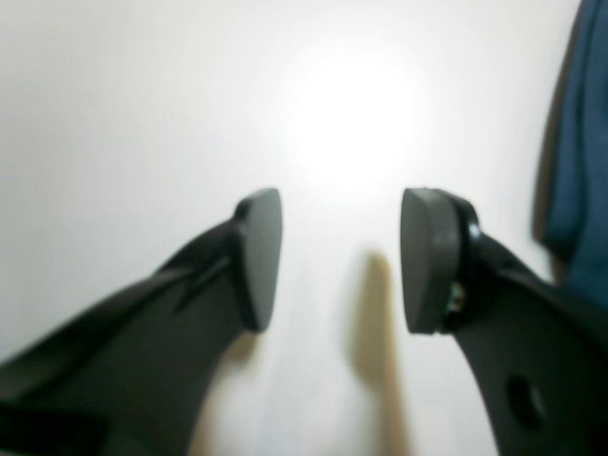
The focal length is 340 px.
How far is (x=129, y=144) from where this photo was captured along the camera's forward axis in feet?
0.514

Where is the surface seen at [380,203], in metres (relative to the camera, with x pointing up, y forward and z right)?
(0.011, 0.154, 0.035)

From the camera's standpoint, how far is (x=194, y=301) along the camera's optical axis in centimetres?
7.7

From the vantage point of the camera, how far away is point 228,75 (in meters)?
0.160

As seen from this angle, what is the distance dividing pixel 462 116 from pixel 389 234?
6.9cm

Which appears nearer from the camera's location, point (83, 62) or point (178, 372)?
point (178, 372)

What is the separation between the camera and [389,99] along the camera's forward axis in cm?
16.0

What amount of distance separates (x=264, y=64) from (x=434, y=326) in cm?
13.5

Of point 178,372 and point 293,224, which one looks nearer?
point 178,372

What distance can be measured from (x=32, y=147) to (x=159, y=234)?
6.4cm

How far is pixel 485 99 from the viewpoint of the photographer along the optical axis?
16.0cm

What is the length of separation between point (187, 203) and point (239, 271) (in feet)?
0.249

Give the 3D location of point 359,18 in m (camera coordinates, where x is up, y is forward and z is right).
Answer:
(0.100, 0.163, 0.027)

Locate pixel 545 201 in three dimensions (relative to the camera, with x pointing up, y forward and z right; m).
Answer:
(0.013, 0.154, 0.118)

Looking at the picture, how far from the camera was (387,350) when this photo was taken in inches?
5.71

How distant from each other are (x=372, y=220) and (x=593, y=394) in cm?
10.9

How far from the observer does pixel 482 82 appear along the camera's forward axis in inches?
6.31

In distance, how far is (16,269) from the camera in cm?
15.1

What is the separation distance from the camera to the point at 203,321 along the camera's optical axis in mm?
81

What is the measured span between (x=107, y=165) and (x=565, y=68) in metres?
0.224
